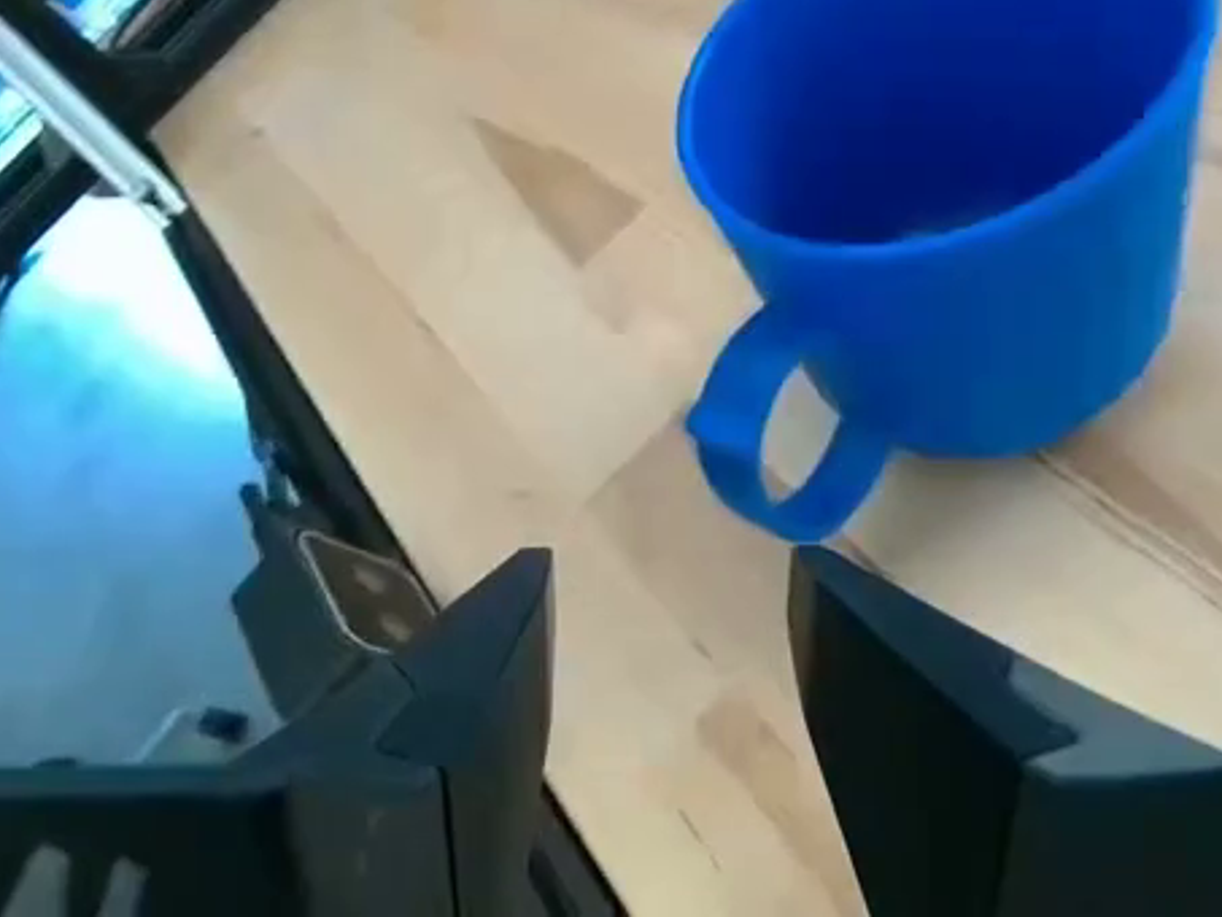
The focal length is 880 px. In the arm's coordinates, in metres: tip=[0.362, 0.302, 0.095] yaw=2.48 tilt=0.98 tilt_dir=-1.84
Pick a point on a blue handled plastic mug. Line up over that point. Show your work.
Blue handled plastic mug: at (940, 106)
Going straight down, the gripper lands at: (881, 726)
Offset right in the picture: about 0.043 m
Offset up in the picture: about 0.124 m
Picture right, in the arm's axes = (cos(yaw), sin(yaw)) = (cos(2.48), sin(2.48)) = (-0.789, 0.614)
Picture up, in the arm's axes = (-sin(yaw), cos(yaw)) = (-0.614, -0.789)
Move = offset right * picture right + offset up * picture up = 0.043 * (-0.789, 0.614) + 0.124 * (-0.614, -0.789) = (-0.110, -0.071) m
Goal = tip + move = (0.362, 0.302) + (-0.110, -0.071) = (0.252, 0.231) m
Distance to move = sqrt((-0.110)^2 + (-0.071)^2) = 0.131 m
Lined up before the move (within 0.02 m)? 0.131 >= 0.02, so no
